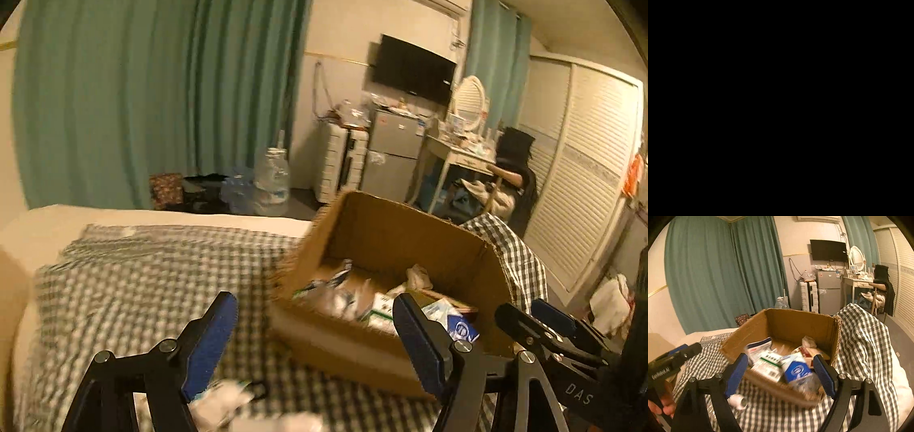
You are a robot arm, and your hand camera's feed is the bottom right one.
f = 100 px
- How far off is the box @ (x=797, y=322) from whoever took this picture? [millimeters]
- 348 millimeters
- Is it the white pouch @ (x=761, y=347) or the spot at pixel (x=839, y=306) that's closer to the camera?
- the white pouch @ (x=761, y=347)
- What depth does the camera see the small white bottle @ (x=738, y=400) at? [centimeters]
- 22.2 centimeters
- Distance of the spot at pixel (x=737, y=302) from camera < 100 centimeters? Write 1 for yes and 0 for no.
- 0
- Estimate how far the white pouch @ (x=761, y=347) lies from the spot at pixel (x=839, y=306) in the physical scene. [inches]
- 68.2 inches
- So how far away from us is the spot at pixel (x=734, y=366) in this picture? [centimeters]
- 8.8 centimeters
